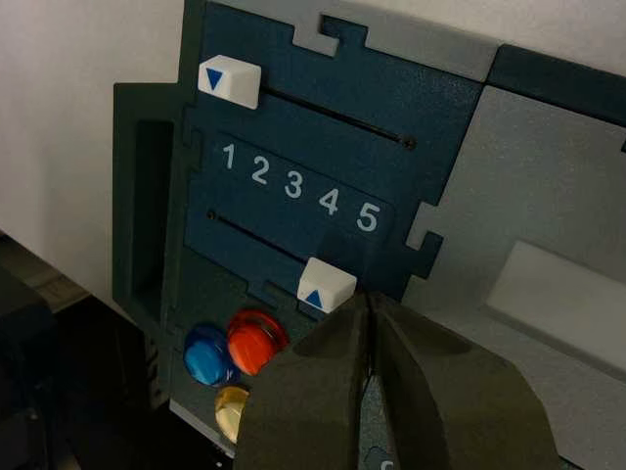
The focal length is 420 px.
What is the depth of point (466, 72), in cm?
11.1
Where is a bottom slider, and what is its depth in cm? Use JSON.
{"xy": [328, 285], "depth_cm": 13.9}
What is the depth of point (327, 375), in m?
0.079
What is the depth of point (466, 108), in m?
0.114
